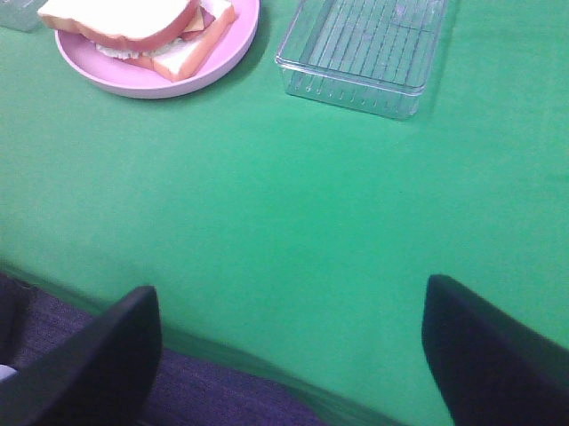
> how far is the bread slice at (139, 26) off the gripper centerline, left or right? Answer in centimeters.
12.8 centimeters to the left.
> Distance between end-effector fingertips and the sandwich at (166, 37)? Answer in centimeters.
~36.6 centimeters.
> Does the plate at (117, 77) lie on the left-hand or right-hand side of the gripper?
Left.
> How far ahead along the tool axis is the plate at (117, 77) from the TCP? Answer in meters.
~0.353 meters.
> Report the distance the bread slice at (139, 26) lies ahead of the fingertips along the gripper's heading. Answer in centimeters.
~34.7 centimeters.
